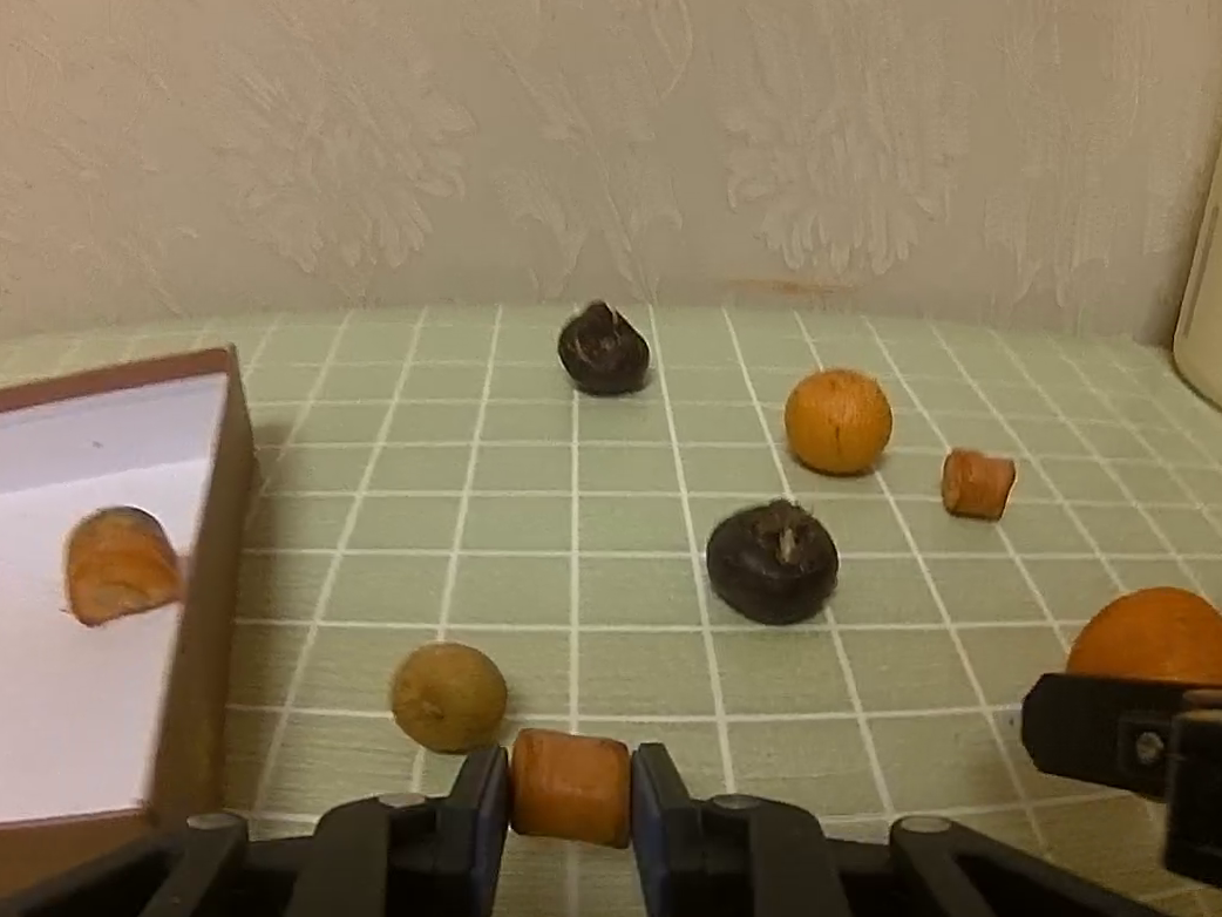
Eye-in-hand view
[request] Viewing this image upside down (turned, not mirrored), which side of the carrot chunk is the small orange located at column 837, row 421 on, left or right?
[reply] left
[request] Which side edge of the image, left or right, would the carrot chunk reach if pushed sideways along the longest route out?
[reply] right
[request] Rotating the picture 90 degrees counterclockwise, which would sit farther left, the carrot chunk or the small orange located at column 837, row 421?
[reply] the small orange
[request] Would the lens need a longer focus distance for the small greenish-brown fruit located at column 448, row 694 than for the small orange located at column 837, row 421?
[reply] no
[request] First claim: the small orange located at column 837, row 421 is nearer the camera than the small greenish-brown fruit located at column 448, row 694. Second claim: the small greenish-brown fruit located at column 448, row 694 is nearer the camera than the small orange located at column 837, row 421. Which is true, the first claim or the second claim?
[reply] the second claim
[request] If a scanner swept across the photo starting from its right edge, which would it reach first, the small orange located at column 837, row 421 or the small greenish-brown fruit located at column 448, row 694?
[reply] the small orange
